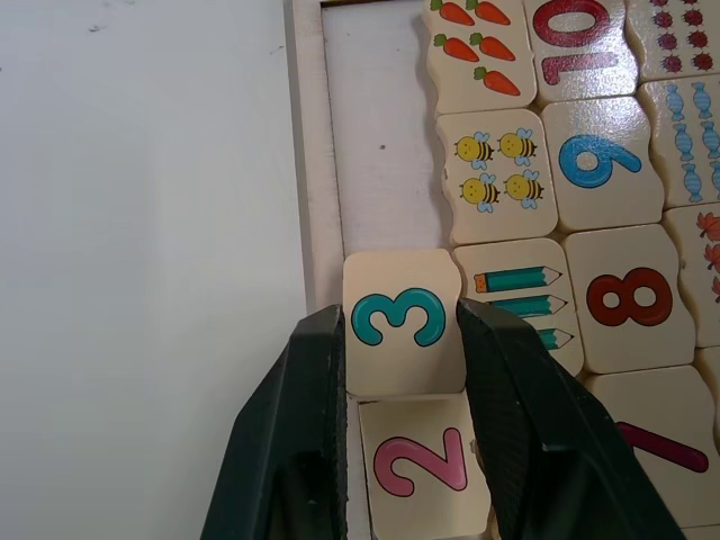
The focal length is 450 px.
Please tell me the depth of the spot at column 572, row 37 as seen from the camera. Use inches. No need to be exact. Leave out the unit.
5

please estimate depth for the spot at column 286, row 160
Use inches. No need to be exact. Leave out the unit.
5

Can you tell me which is farther away, the spot at column 683, row 98 or the spot at column 396, row 396?
spot at column 683, row 98

Please determine how far apart the spot at column 683, row 98 and the spot at column 396, row 396 are. Use inches. No need to be exact. Leave out the unit.
4

